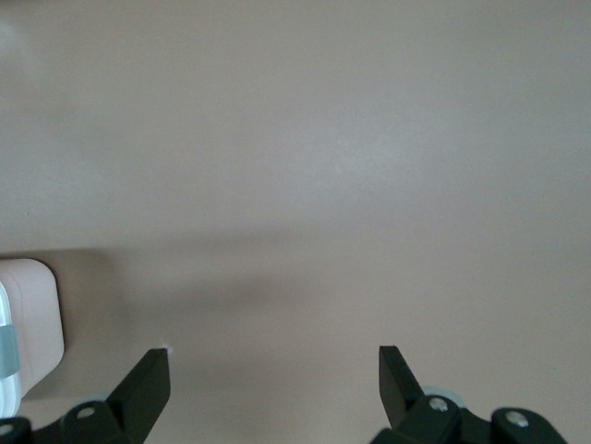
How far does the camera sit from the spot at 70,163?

58.0 cm

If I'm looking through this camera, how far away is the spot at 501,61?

55.2 cm

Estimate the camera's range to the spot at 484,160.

56.7 cm

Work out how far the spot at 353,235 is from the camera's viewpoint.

58.3 cm

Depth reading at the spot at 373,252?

58.5 cm

